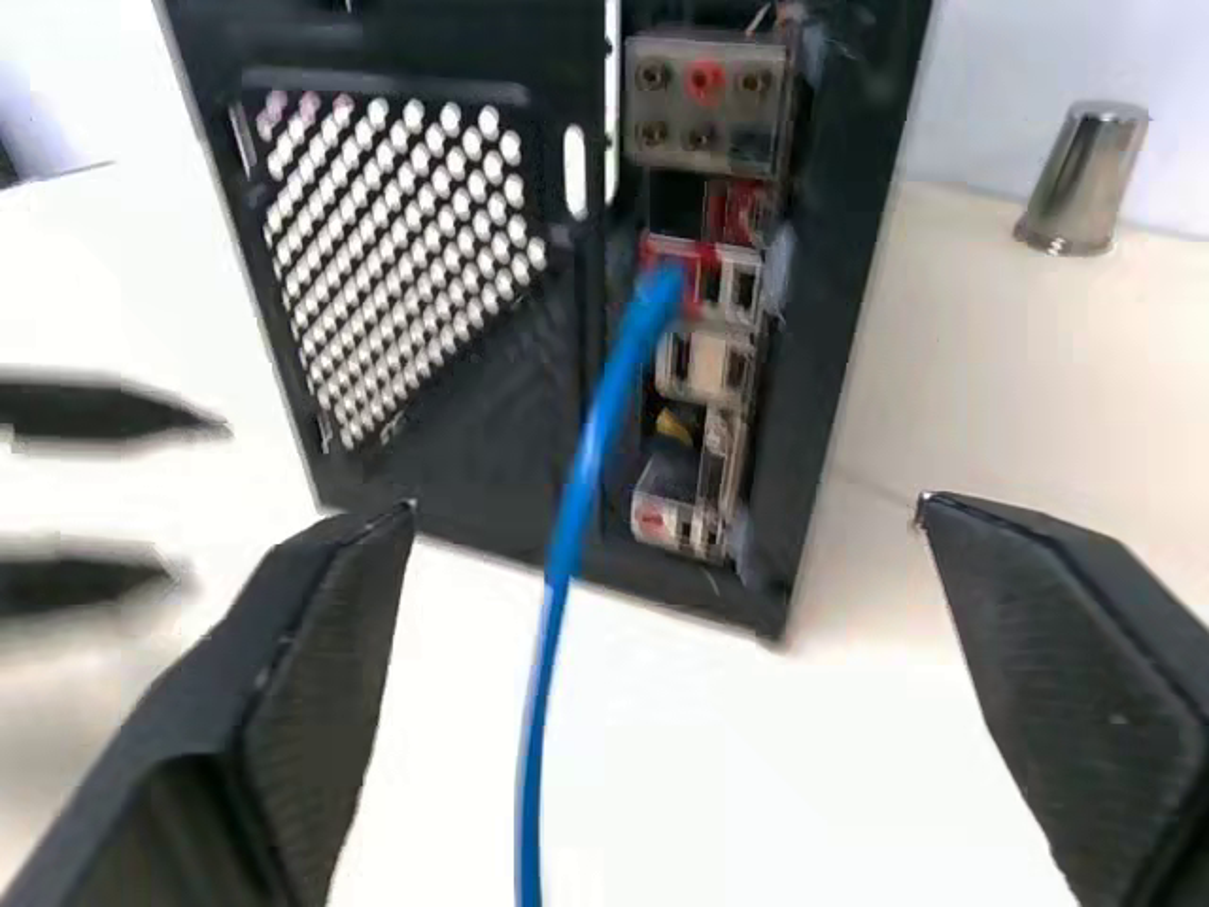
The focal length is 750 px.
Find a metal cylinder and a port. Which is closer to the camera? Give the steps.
Metal cylinder: pixel (1081, 174), depth ≈ 44.4 cm
Port: pixel (681, 263), depth ≈ 19.0 cm
Depths: 19.0 < 44.4
Answer: port
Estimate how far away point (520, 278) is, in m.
0.207
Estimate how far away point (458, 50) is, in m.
0.173
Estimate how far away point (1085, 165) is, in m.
0.441
